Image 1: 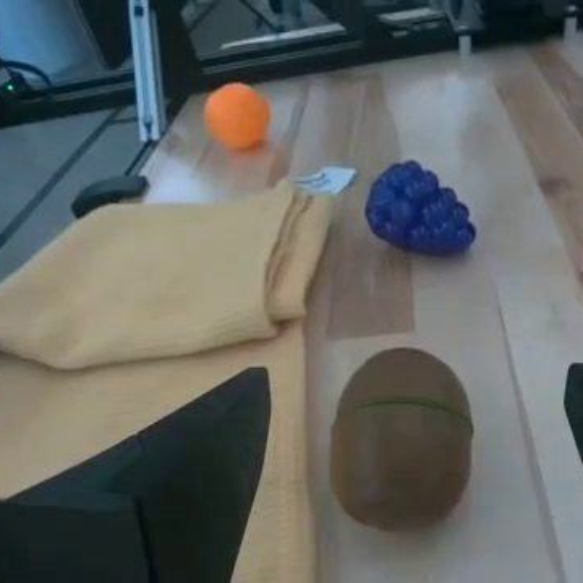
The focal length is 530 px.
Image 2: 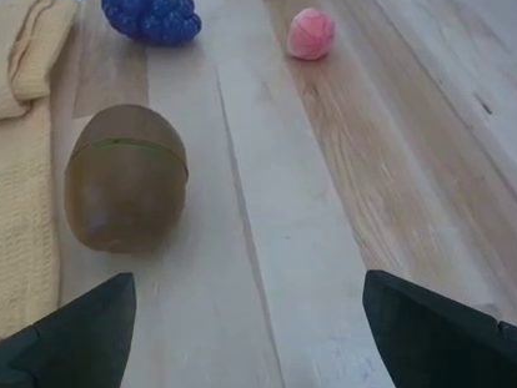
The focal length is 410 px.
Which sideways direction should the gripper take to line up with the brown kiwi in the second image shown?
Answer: left
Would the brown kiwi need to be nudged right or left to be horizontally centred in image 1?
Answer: left
